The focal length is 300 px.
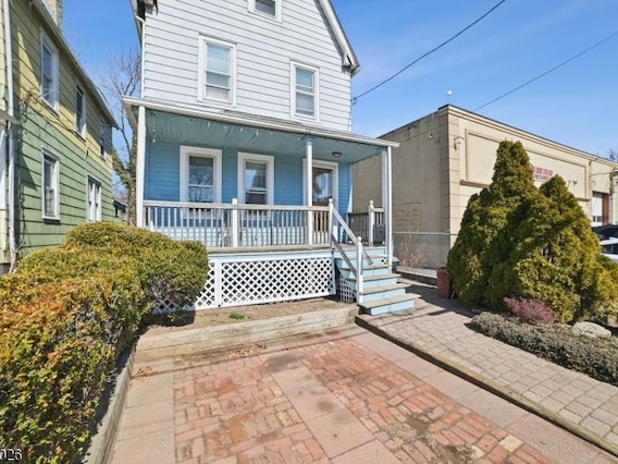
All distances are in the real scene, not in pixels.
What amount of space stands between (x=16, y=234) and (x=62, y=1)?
7.77 meters

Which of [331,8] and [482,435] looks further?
[331,8]

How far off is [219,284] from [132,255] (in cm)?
187

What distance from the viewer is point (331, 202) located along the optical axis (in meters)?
7.14

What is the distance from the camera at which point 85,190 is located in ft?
32.7

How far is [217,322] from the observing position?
5180mm

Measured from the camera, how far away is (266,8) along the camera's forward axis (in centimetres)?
918

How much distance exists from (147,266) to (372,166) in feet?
36.0

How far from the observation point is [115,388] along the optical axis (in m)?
3.14

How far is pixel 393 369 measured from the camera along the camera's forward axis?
4054 millimetres

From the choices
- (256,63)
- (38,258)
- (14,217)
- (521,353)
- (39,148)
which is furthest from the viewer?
(256,63)

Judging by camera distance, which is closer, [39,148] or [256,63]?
[39,148]

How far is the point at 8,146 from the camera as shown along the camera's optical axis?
18.1ft

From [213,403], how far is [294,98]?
8509mm

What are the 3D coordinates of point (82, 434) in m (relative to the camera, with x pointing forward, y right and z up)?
(2.10, -1.58, -1.41)

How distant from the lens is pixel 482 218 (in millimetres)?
6681

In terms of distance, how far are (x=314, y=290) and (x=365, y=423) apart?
4.15 m

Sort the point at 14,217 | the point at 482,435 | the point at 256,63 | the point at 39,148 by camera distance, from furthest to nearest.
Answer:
1. the point at 256,63
2. the point at 39,148
3. the point at 14,217
4. the point at 482,435

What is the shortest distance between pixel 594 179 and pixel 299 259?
19.5 meters

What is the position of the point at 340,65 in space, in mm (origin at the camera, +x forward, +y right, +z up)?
(10133, 1053, 5613)

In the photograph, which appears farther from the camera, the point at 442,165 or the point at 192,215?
the point at 442,165

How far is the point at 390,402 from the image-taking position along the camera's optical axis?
3286 millimetres

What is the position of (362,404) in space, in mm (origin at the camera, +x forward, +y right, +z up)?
(3244, 585, -1869)
